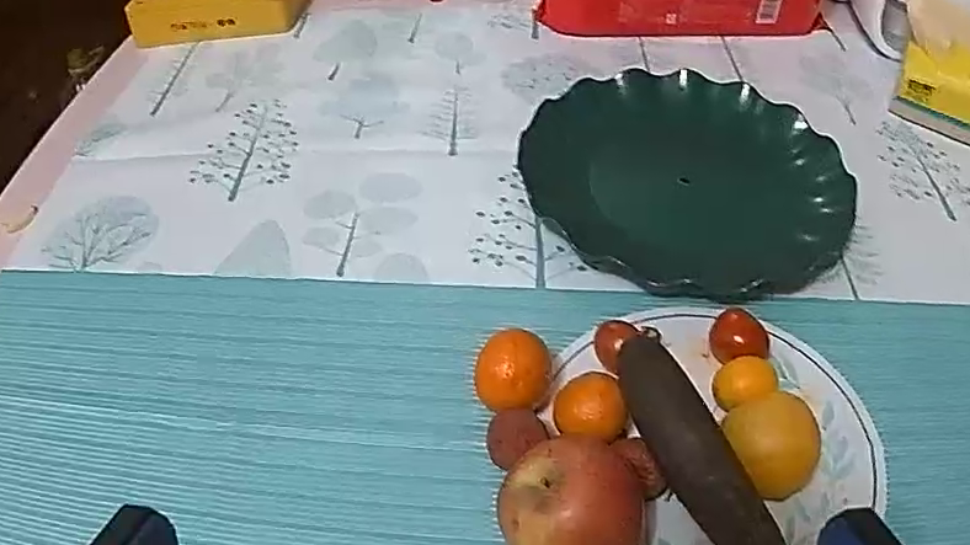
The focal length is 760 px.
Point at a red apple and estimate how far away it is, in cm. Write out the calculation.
Location: (569, 513)
Endpoints: (499, 515), (644, 515)
Size in pixels = 644 - 499 = 145 px
Physical size ≈ 6.4 cm
Depth = focal length * physical size / size in pixels = 760 * 6.4 / 145 = 33.5 cm
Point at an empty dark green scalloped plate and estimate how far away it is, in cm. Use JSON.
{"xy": [688, 180], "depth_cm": 52.3}
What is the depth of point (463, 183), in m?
0.54
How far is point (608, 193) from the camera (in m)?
0.52
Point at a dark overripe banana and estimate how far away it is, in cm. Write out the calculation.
Location: (696, 457)
Endpoints: (658, 477), (725, 437)
Size in pixels = sqrt((725 - 658)^2 + (477 - 437)^2) = 78 px
Physical size ≈ 3.6 cm
Depth = focal length * physical size / size in pixels = 760 * 3.6 / 78 = 35.1 cm
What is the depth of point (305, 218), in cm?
51.5
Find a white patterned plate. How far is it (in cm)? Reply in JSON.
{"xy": [848, 437], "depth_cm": 38.6}
